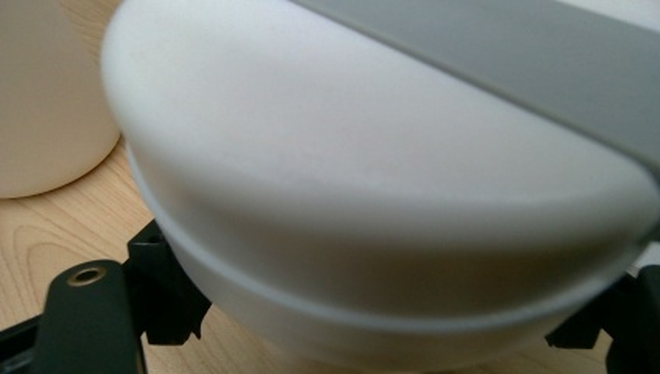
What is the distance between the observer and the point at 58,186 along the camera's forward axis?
0.167m

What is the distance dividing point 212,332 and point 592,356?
0.130 m

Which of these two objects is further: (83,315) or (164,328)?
(164,328)

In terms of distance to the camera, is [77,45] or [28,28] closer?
[28,28]

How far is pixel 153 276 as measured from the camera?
0.250 ft

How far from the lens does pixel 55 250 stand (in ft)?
0.487

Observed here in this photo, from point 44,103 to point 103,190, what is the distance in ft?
0.150

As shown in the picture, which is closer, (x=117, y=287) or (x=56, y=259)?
(x=117, y=287)

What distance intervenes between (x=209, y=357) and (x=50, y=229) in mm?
100

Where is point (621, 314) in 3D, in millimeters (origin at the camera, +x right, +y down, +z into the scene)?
(63, 27, 72)

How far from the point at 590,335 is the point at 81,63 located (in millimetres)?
220

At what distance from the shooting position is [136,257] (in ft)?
0.249

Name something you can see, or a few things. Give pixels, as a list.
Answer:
- white bowl (374, 170)

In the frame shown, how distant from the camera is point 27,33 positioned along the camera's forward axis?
5.28 inches

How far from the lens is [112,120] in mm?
182

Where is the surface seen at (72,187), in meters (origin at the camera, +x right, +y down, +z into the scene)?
(-0.131, 0.001, 0.171)

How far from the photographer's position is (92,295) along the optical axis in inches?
2.40

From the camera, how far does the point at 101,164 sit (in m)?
0.181
